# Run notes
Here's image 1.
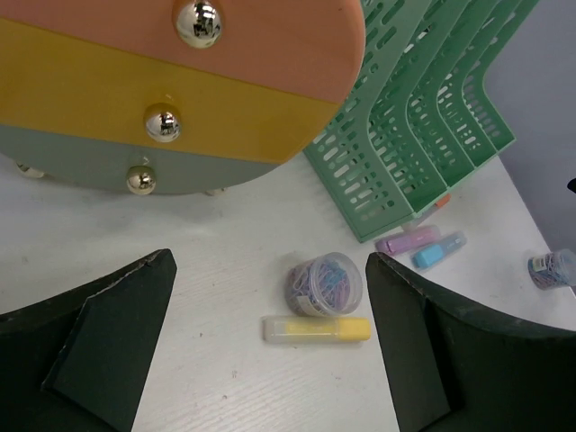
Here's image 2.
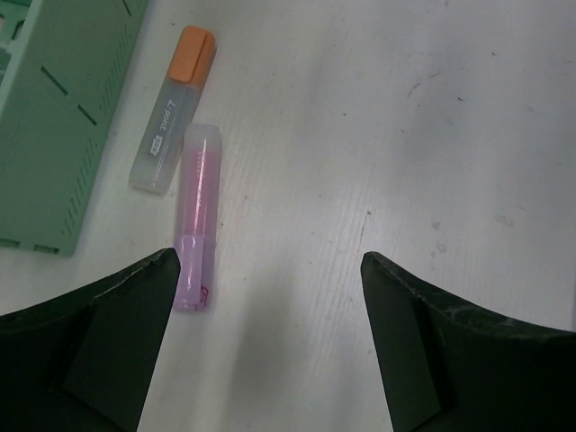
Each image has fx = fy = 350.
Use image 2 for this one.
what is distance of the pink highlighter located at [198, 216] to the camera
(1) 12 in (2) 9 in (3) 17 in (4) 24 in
2
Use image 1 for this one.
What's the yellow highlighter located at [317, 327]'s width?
1 in
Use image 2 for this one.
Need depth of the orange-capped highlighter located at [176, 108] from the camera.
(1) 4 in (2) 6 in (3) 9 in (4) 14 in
3
